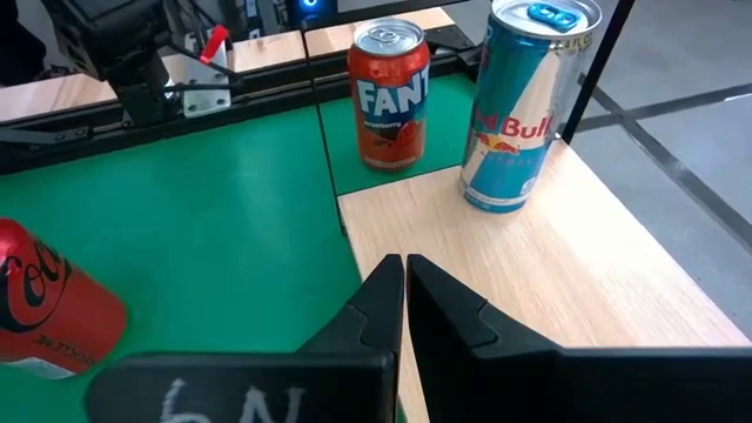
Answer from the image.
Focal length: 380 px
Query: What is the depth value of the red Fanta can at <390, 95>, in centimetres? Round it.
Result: 30 centimetres
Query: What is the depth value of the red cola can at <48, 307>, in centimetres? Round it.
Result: 22 centimetres
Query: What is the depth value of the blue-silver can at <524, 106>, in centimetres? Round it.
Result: 20 centimetres
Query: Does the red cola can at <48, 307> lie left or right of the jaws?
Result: left
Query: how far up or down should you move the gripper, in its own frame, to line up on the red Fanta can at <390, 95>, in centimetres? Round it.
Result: 4 centimetres up
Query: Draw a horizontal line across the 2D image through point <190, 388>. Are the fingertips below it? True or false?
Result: false
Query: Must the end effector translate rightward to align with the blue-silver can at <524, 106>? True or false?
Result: true
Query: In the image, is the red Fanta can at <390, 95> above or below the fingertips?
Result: above
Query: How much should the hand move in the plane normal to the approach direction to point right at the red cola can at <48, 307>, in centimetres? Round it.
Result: 20 centimetres to the left, 7 centimetres down
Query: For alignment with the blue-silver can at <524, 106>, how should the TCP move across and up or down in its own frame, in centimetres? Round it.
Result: 7 centimetres to the right, 4 centimetres up
